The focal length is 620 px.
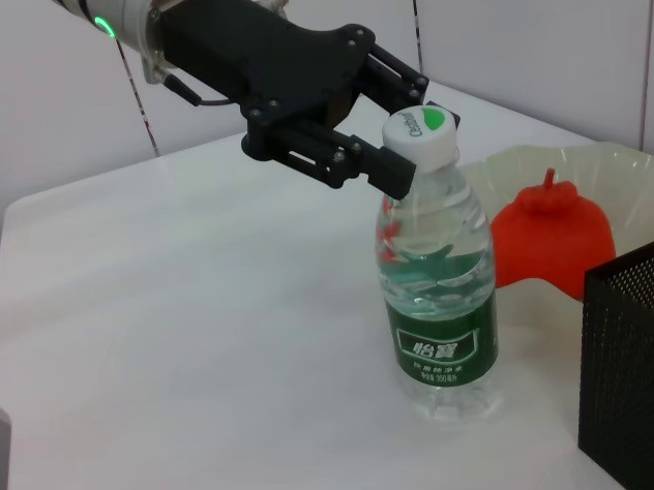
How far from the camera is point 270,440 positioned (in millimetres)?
373

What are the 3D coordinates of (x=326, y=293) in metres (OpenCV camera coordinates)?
(0.000, 0.038, 0.497)

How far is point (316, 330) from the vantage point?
45.8 cm

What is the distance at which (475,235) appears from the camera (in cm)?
30.3

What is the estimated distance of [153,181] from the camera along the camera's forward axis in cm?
77.3

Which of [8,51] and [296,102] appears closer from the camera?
[296,102]

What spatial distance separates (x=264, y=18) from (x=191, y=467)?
0.822 feet

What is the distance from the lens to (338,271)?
1.716ft

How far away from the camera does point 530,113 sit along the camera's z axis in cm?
74.5

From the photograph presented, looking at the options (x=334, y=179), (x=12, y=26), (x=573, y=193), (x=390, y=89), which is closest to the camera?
(x=334, y=179)

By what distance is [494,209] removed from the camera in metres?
0.521

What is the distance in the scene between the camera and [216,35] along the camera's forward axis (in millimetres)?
289

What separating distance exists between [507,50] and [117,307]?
0.523 m

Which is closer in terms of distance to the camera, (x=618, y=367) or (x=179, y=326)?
(x=618, y=367)

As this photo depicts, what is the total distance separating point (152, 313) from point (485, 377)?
279mm

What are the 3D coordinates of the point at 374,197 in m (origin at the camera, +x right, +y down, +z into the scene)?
(0.047, -0.047, 0.628)

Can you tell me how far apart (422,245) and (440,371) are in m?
0.083

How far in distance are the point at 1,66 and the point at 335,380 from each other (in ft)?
1.931

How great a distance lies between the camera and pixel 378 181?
273 mm

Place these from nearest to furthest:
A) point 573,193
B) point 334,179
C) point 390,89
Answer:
point 334,179 < point 390,89 < point 573,193

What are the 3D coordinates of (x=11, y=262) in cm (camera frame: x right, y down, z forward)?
(-31.9, 1.7, 64.6)

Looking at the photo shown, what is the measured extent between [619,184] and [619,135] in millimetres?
162

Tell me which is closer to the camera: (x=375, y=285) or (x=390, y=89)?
(x=390, y=89)
